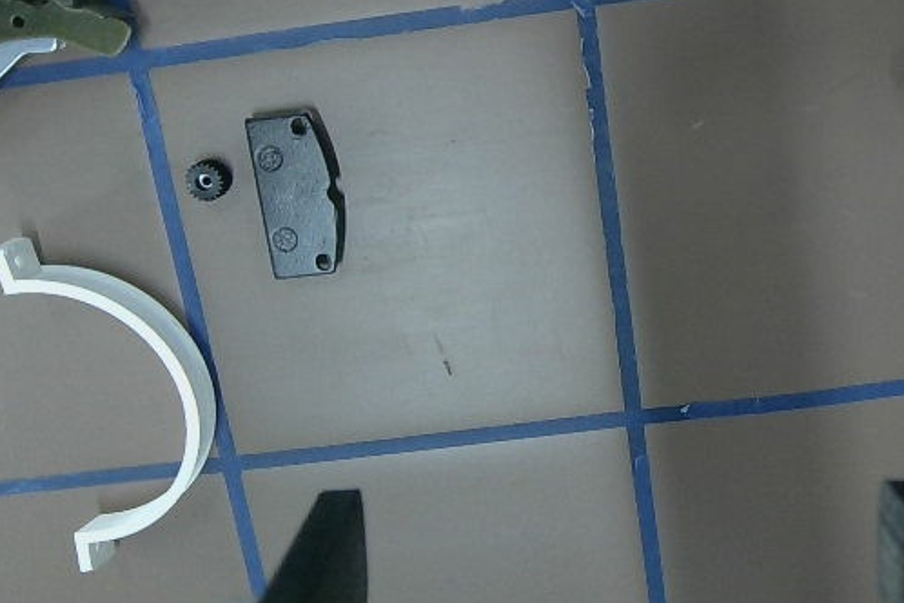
* **lateral and vertical fingertip move to the small black toothed bearing gear @ <207, 178>:** left by 0.200 m, then up by 0.036 m
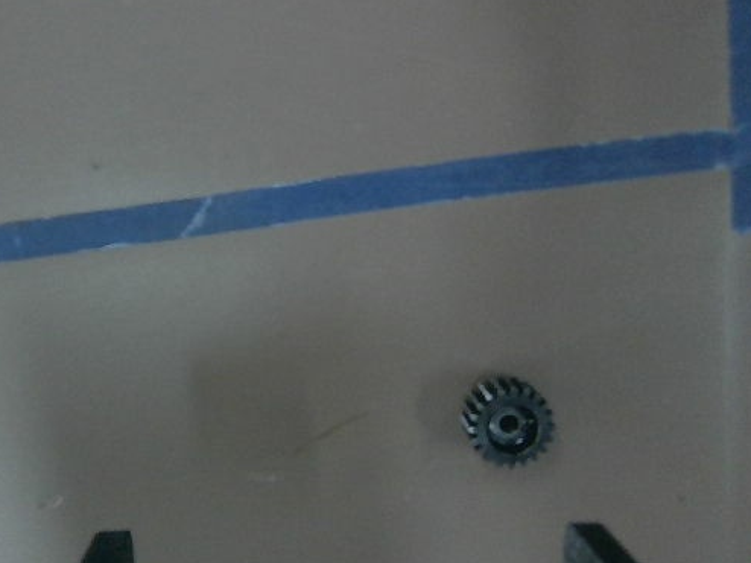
* **lateral and vertical fingertip move to the small black toothed bearing gear:** right by 0.044 m, then up by 0.021 m
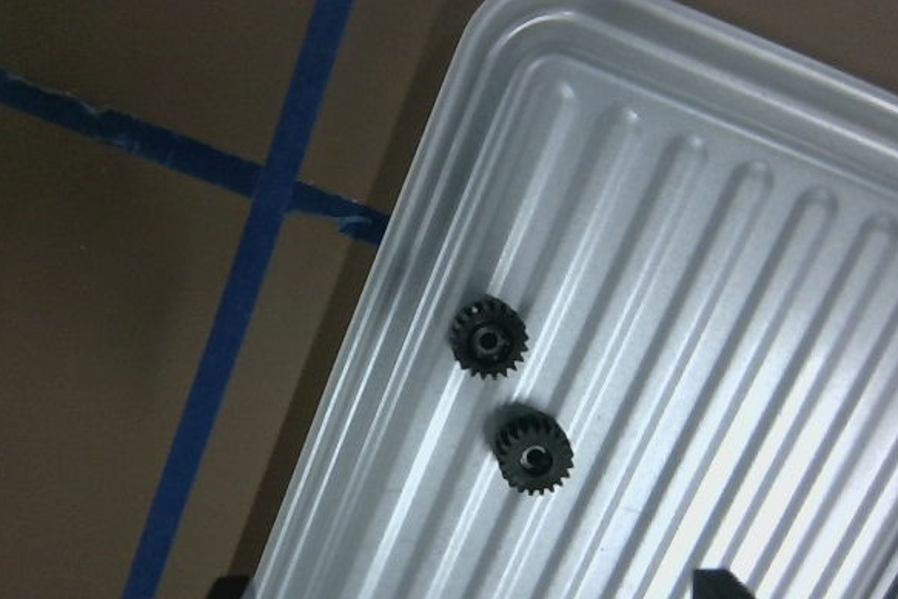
* **lateral and vertical fingertip move to the small black toothed bearing gear @ <490, 337>:** right by 0.008 m, then up by 0.052 m
